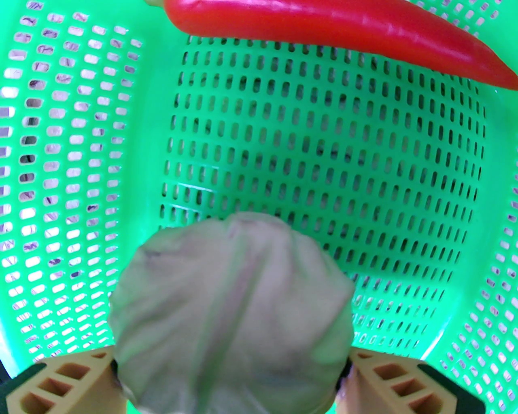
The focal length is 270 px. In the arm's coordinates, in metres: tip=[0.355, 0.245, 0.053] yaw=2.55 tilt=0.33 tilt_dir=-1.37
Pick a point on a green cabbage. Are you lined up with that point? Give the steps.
Green cabbage: pixel (230, 314)
Where the gripper would land: (260, 282)
Error right in the picture ≈ 0.003 m
Error up in the picture ≈ 0.028 m (as if seen from straight overhead; perspective puts the point's pixel below the landing spot)
Picture right, in the arm's axes = (cos(yaw), sin(yaw)) = (cos(2.55), sin(2.55)) = (-0.830, 0.558)
Picture up, in the arm's axes = (-sin(yaw), cos(yaw)) = (-0.558, -0.830)
Move = error right × picture right + error up × picture up = 0.003 × (-0.830, 0.558) + 0.028 × (-0.558, -0.830) = (-0.018, -0.022) m
Goal = tip + move = (0.355, 0.245) + (-0.018, -0.022) = (0.337, 0.223) m
Length of the move = √((-0.018)² + (-0.022)²) = 0.028 m
Lined up (within 0.02 m)? 0.028 ≥ 0.02, so no
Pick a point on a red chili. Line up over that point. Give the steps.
Red chili: pixel (323, 24)
Where the gripper would land: (260, 282)
Error right in the picture ≈ 0.028 m
Error up in the picture ≈ 0.116 m
Picture right, in the arm's axes = (cos(yaw), sin(yaw)) = (cos(2.55), sin(2.55)) = (-0.830, 0.558)
Picture up, in the arm's axes = (-sin(yaw), cos(yaw)) = (-0.558, -0.830)
Move = error right × picture right + error up × picture up = 0.028 × (-0.830, 0.558) + 0.116 × (-0.558, -0.830) = (-0.088, -0.081) m
Goal = tip + move = (0.355, 0.245) + (-0.088, -0.081) = (0.267, 0.164) m
Length of the move = √((-0.088)² + (-0.081)²) = 0.120 m
Lined up already (within 0.02 m)? 0.120 ≥ 0.02, so no
